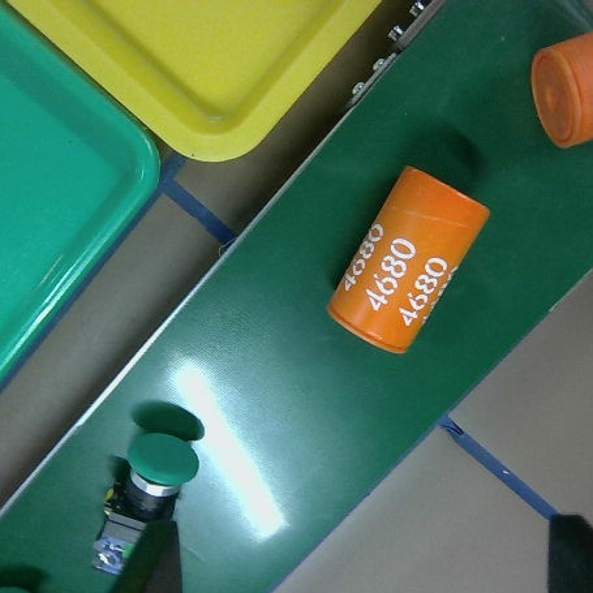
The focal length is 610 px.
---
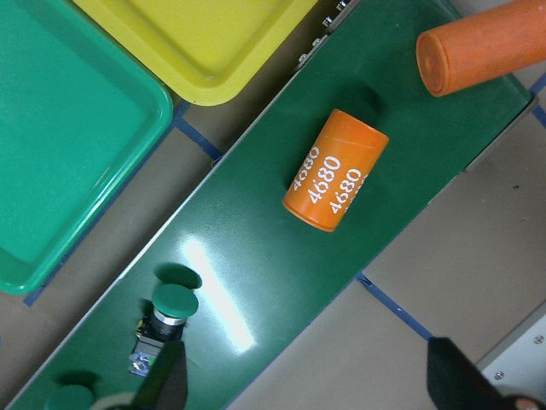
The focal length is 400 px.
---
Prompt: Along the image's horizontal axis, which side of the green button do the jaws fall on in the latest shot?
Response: right

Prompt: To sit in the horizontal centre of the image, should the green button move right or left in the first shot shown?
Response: right

